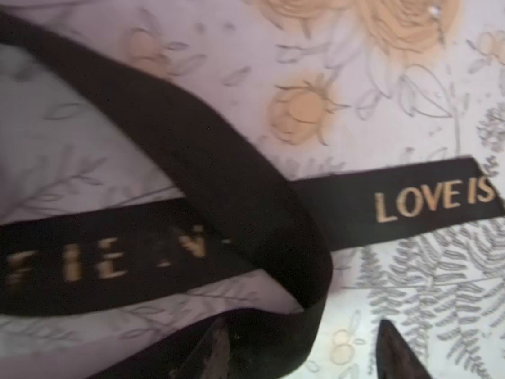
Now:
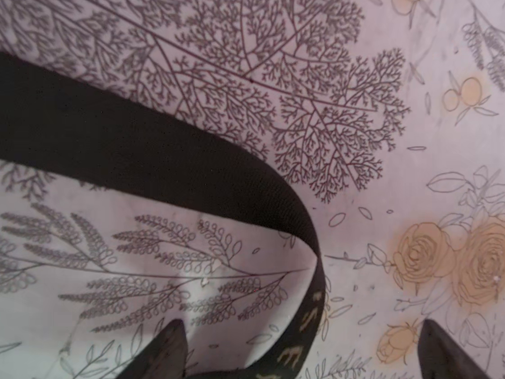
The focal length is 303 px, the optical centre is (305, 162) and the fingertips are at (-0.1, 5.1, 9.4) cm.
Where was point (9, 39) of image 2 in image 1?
out of view
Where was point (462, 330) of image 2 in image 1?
[401, 91]
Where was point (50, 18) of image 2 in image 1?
out of view
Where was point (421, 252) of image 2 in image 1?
out of view
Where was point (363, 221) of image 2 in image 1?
out of view
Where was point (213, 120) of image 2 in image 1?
out of view
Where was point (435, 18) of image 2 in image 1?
out of view
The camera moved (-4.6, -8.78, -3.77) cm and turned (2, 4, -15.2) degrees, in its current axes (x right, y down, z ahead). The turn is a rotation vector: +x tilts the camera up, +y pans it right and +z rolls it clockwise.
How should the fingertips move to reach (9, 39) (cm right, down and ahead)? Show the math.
Match in image 1: out of view, so can't triangulate
Depth ~ 7.5 cm
Right of the camera ~ -7.4 cm
Down from the camera ~ -2.9 cm
From the fingertips = (right, down, depth) - fingertips = (-7.4, -2.9, 7.5) - (-0.1, 5.1, 9.4) = (-7.3, -8.0, -1.9) cm
Between the fingers? no
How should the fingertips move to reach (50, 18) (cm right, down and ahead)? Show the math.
Match in image 1: out of view, so can't triangulate
Depth ~ 7.7 cm
Right of the camera ~ -6.5 cm
Down from the camera ~ -3.5 cm
From the fingertips = (right, down, depth) - fingertips = (-6.5, -3.5, 7.7) - (-0.1, 5.1, 9.4) = (-6.4, -8.6, -1.7) cm
Between the fingers? no
